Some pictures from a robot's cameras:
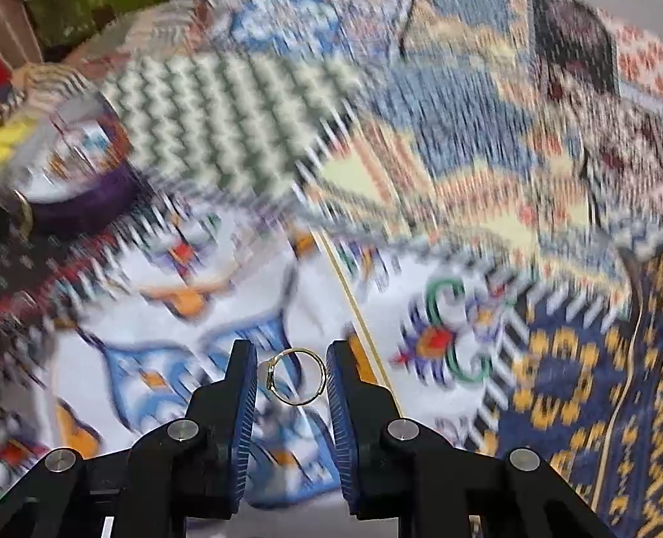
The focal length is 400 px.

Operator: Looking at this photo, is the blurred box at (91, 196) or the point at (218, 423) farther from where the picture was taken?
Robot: The blurred box at (91, 196)
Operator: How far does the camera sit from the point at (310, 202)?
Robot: 18 cm
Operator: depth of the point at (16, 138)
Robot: 33 cm
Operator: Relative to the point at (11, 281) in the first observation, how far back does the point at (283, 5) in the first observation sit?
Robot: 24 cm
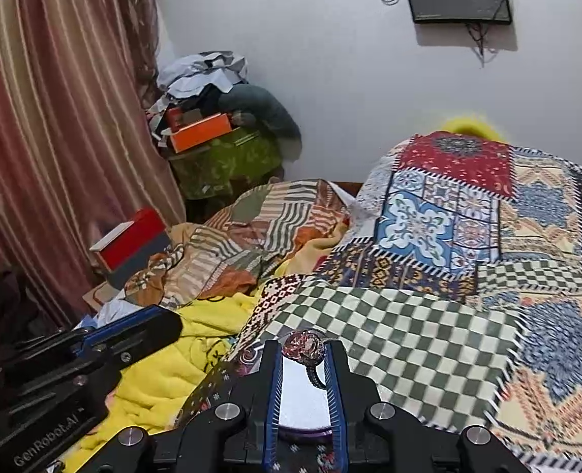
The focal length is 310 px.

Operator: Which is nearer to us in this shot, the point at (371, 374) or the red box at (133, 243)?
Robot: The point at (371, 374)
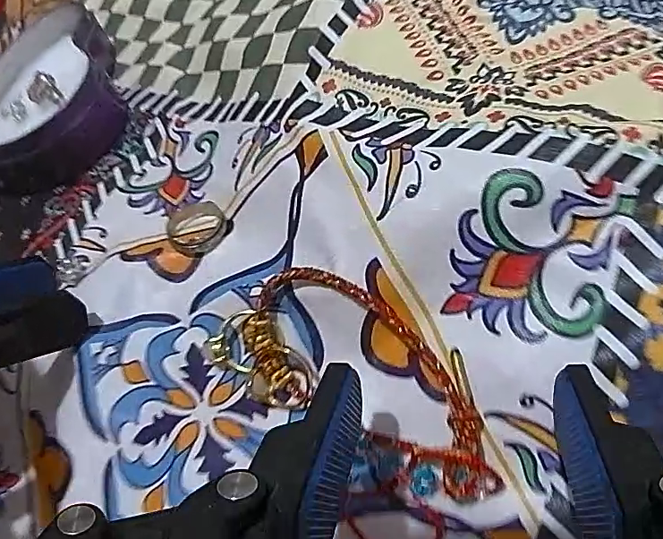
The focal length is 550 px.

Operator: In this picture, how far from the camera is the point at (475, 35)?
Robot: 17 cm
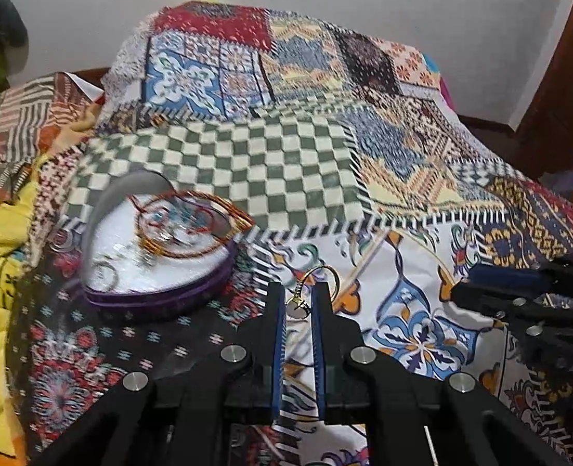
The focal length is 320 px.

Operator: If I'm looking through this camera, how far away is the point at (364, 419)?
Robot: 7 cm
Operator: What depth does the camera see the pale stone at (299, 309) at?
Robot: 20 cm
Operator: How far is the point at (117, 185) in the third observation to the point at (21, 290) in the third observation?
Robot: 7 cm
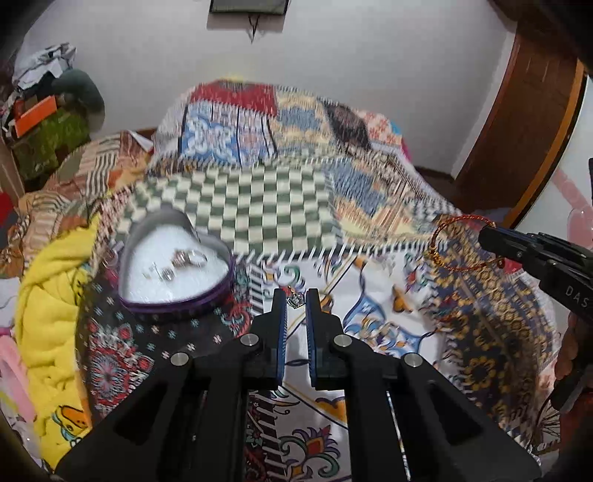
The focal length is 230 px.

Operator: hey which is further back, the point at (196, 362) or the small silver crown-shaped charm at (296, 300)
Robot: The small silver crown-shaped charm at (296, 300)
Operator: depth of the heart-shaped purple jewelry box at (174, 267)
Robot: 16 cm
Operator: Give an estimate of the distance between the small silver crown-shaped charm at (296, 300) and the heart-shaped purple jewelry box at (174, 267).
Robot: 11 cm
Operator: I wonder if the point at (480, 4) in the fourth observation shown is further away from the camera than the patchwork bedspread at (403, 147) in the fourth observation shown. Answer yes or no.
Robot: Yes
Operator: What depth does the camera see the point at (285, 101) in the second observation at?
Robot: 154 cm
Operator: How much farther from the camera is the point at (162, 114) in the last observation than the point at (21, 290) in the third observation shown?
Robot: 89 cm
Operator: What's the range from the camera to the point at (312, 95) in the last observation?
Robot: 63 cm
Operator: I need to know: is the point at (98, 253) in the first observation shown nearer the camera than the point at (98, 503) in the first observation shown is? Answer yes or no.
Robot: No
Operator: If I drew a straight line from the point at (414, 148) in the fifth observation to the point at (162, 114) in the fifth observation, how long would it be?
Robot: 190 cm
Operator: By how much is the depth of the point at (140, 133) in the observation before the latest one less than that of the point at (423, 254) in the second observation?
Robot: 19 cm
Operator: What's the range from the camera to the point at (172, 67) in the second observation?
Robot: 142 cm
